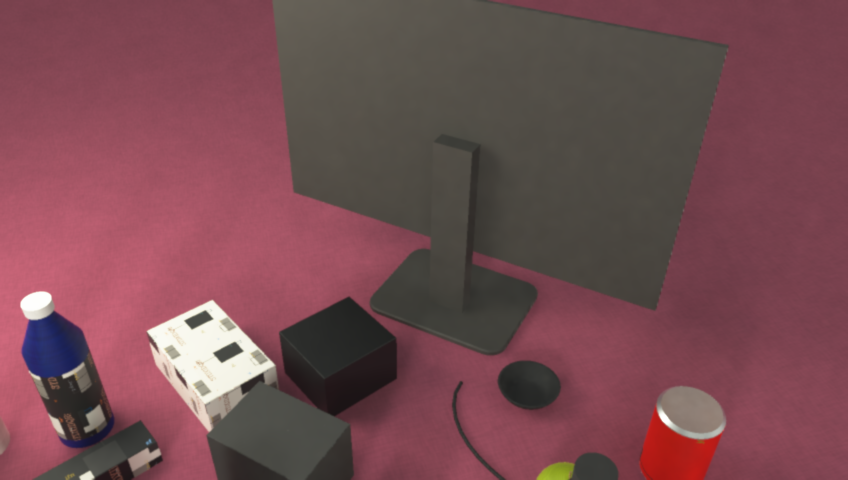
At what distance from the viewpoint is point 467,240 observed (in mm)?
991

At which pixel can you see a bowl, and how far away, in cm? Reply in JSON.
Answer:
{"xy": [529, 384], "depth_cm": 96.5}

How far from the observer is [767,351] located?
1027 mm

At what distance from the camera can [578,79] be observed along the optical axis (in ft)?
2.676

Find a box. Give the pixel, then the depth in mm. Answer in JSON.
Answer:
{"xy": [339, 356], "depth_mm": 901}

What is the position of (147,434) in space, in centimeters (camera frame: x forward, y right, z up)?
(85.2, -32.5, -22.8)

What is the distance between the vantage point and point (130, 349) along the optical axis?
3.321 ft

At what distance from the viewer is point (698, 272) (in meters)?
1.168

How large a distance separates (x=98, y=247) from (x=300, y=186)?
36.5 cm

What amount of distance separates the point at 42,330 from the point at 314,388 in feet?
1.035

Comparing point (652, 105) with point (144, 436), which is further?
point (144, 436)

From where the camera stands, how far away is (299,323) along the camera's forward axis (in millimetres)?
947

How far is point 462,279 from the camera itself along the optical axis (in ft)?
3.381

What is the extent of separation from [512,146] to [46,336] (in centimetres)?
57.7

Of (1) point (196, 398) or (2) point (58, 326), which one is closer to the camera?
(2) point (58, 326)

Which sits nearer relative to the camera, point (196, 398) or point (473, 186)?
point (196, 398)

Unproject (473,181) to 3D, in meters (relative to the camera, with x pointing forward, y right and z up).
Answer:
(0.942, 0.064, 0.076)

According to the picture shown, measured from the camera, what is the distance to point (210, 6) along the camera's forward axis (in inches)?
84.11

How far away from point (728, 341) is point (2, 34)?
1.931 meters
